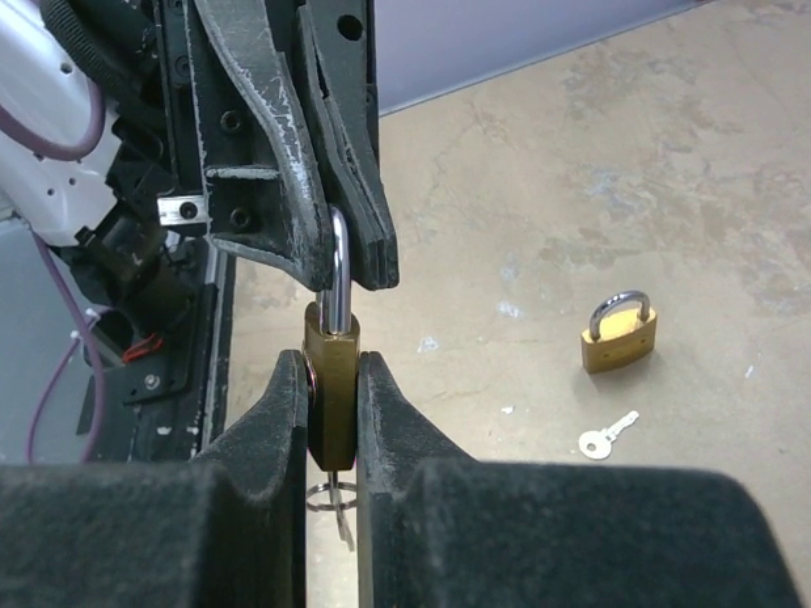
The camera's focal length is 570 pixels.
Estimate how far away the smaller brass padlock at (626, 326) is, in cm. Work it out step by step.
Real size ≈ 5.1 cm
Edge pixels: (581, 349), (655, 312)
Size in the image = √((655 − 581)² + (349 − 312)²) = 83 px
Depth = focal length × real size / size in the image = 570 × 5.1 / 83 = 35.0 cm
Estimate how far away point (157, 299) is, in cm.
53.1
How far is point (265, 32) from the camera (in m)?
0.15
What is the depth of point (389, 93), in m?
0.72
